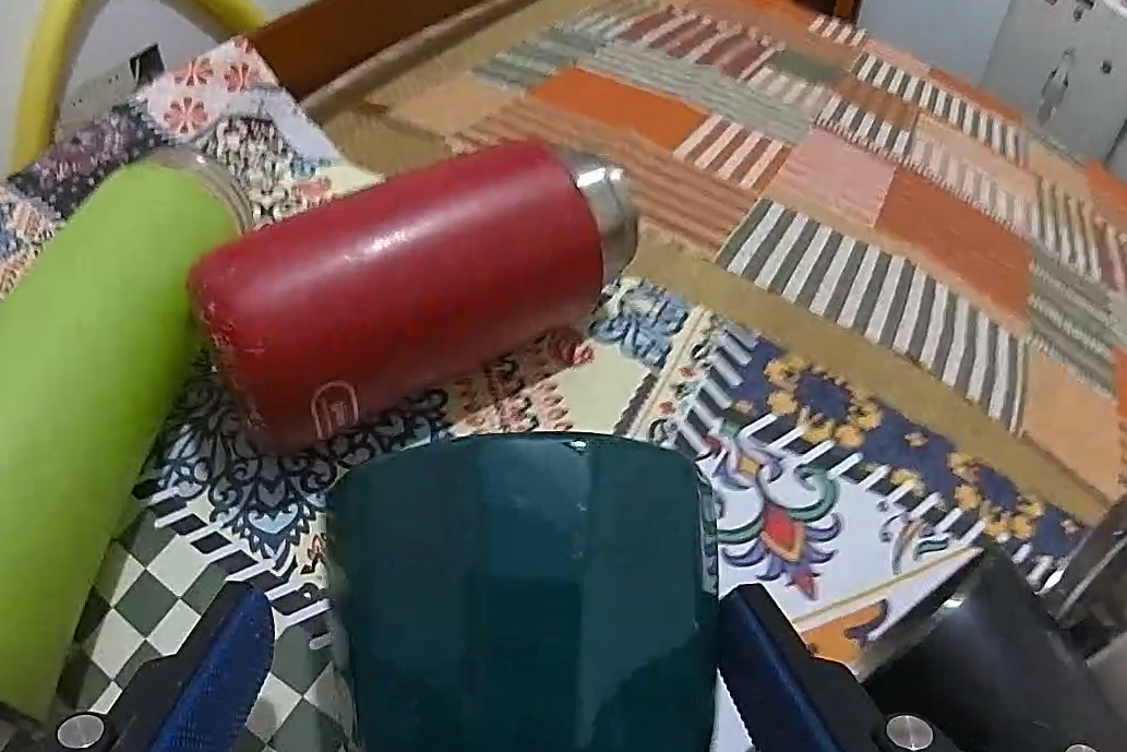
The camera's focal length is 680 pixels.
Vertical direction of the dark green faceted cup from the red bottle in the frame: down
the depth move for the red bottle to reach the dark green faceted cup, relative to the camera, is closer
For the red bottle to be centred across the width of the image, it must move to the right.
